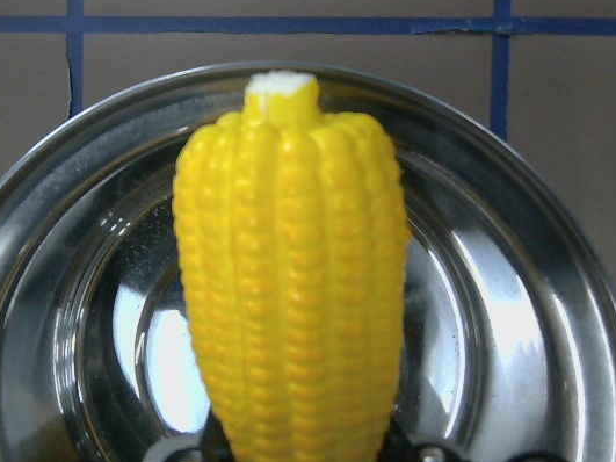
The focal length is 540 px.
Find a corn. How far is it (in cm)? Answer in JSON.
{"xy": [292, 235], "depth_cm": 11.6}
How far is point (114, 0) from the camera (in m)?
0.306
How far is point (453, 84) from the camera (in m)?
0.301
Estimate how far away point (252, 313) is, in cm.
12.1
